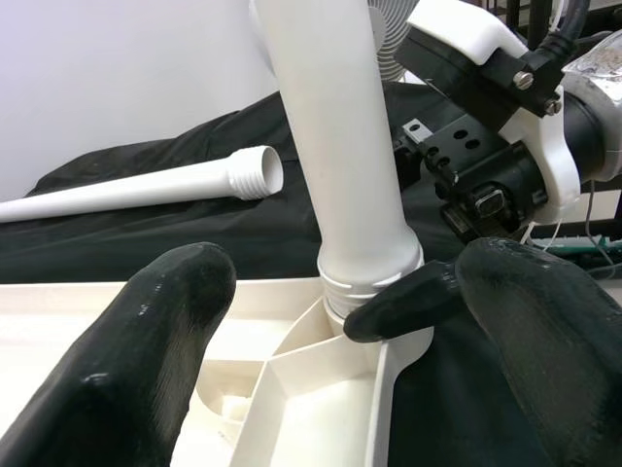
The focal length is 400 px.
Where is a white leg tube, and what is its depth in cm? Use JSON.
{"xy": [318, 39], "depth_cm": 14.0}
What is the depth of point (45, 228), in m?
0.498
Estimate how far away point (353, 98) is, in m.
0.150
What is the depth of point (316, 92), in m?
0.149
